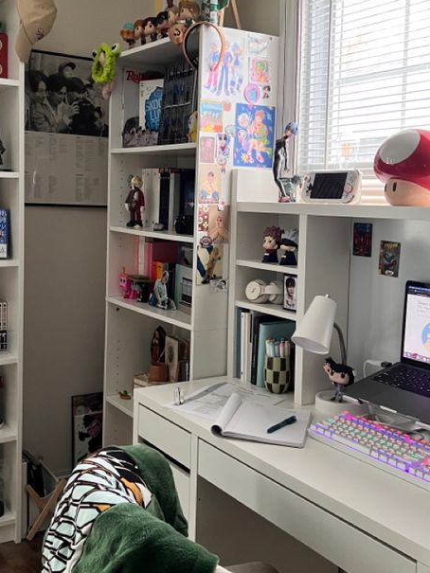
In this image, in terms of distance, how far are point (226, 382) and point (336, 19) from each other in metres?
1.24

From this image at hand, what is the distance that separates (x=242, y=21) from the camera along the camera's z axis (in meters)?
2.63

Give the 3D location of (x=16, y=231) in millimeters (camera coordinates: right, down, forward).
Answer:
(-769, -213, 2685)

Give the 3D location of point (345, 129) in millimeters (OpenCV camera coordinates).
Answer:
(421, -509, 2277)

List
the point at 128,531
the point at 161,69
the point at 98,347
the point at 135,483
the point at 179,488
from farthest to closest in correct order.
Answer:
1. the point at 98,347
2. the point at 161,69
3. the point at 179,488
4. the point at 135,483
5. the point at 128,531

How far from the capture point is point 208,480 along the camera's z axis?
6.30ft

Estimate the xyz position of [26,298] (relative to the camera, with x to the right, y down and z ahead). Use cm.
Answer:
(-83, 5, 308)

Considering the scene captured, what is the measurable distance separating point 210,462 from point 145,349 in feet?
3.86

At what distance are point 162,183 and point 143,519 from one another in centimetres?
170

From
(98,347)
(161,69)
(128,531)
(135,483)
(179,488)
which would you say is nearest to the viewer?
(128,531)

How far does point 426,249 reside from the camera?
1947 millimetres

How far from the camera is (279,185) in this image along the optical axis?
2.27 metres

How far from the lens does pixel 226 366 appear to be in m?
2.46

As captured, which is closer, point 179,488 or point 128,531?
point 128,531

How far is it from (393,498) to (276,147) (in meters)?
1.18

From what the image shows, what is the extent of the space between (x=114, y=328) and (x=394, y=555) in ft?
5.73

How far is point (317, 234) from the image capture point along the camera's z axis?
2077 millimetres

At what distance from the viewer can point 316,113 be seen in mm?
2363

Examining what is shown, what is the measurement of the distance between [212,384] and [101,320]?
3.61 feet

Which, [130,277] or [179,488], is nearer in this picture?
[179,488]

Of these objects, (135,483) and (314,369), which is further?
(314,369)

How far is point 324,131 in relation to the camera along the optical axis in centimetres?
234

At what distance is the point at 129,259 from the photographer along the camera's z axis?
291cm
